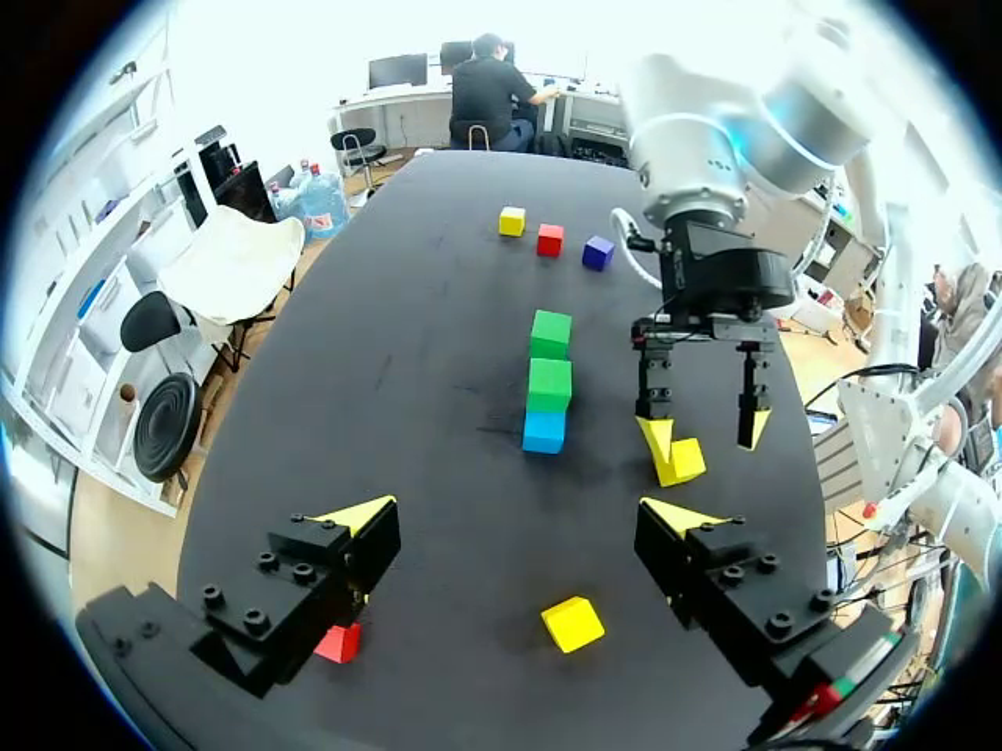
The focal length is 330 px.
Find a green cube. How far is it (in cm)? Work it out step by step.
Position in the image: (548, 374)
Edges: (547, 412), (551, 361)
Size in the image = √((551 - 547)² + (412 - 361)²) = 51 px
Physical size ≈ 3.8 cm
Distance = focal length × physical size / size in the image = 330 × 3.8 / 51 = 24.6 cm
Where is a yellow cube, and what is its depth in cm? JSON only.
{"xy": [572, 621], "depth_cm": 17.3}
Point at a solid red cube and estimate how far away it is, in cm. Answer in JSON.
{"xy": [551, 233], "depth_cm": 38.6}
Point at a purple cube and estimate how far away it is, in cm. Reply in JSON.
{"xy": [597, 257], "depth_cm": 38.4}
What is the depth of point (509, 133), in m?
1.524
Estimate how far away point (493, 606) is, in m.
0.201
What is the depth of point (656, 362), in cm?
22.5
